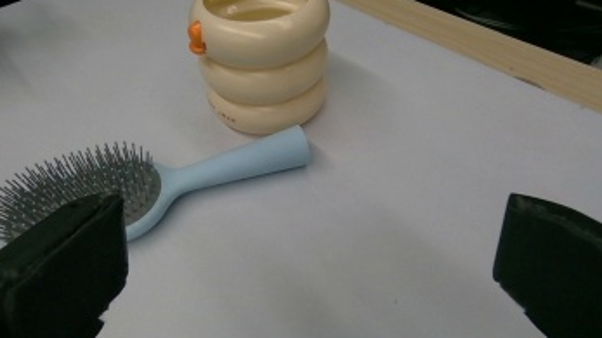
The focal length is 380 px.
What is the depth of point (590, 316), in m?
0.064
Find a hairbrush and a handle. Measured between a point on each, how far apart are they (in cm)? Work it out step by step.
Hairbrush: pixel (117, 169), depth: about 27.6 cm
Handle: pixel (276, 153), depth: about 27.4 cm
Gap across the image: about 11.7 cm
Depth gap = 27.6 - 27.4 = 0.2 cm
Straight-line distance = sqrt(gap across the image^2 + depth gap^2) = sqrt(11.7^2 + 0.2^2) = 11.7 cm
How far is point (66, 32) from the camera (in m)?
0.449
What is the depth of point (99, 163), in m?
0.280
